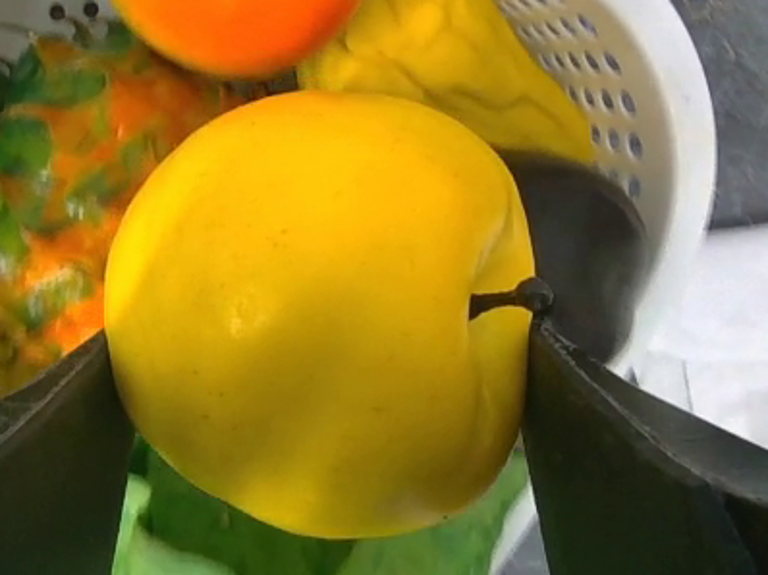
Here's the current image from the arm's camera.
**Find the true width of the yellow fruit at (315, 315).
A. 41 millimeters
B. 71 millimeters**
B

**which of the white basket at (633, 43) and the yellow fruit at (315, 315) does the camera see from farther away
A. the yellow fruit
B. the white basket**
B

